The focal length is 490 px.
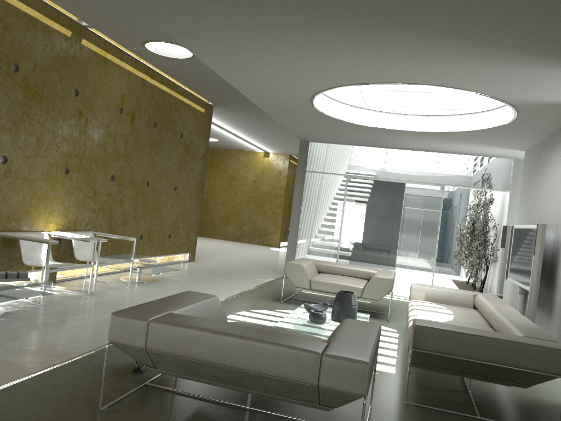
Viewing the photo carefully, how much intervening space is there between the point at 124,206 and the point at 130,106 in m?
1.55

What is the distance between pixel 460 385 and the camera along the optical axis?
13.4ft

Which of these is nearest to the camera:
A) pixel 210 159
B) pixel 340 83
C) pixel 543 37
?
pixel 543 37

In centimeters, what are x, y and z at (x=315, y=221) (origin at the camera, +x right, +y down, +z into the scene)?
(69, 21, 945)

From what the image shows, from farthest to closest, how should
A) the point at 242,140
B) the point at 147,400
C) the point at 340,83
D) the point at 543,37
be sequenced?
the point at 242,140 > the point at 340,83 > the point at 543,37 > the point at 147,400

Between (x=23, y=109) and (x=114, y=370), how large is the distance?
11.3 feet

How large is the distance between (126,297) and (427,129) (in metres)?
4.78

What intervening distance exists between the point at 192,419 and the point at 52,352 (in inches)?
57.8

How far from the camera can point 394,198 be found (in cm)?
904

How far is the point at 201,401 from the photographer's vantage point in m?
3.09

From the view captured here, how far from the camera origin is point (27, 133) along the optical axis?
551 centimetres

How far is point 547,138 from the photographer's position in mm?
6525

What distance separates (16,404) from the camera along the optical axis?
2.73 metres

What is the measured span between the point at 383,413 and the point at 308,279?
3.42 m

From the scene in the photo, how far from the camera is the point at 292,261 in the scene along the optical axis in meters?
6.89

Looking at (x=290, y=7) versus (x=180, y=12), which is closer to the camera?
(x=290, y=7)

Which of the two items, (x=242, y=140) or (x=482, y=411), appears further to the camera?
(x=242, y=140)

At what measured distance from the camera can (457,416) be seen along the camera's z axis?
3367mm

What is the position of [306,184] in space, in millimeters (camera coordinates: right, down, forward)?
(510, -510, 9520)

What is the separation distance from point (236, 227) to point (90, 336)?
13.3m

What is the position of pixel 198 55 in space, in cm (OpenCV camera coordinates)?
(-82, -154, 484)

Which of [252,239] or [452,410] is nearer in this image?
[452,410]

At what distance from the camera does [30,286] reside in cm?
453
